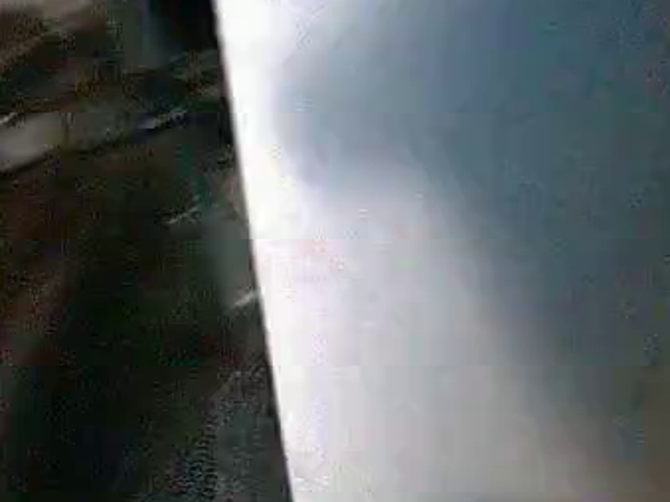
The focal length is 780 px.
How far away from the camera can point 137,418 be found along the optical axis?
0.683 feet

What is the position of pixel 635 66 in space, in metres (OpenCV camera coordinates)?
(0.016, -0.010, 0.040)

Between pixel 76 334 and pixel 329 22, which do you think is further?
pixel 76 334

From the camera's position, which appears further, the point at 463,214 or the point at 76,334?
the point at 76,334

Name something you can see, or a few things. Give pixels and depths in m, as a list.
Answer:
- white tube (522, 224): 0.047 m

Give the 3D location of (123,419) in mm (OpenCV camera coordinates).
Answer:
(-55, 44, 208)

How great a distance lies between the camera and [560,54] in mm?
41

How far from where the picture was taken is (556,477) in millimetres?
57

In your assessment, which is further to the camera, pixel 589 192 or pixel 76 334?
pixel 76 334

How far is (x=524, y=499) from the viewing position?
5.8 centimetres

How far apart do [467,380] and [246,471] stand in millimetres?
33

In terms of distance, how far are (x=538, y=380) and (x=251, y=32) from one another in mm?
29

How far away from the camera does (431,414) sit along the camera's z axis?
57 millimetres

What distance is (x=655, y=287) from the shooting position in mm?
47

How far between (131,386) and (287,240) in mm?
172

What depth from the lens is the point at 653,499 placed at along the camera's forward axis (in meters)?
0.06

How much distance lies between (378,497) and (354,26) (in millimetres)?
38

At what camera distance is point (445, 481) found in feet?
0.20
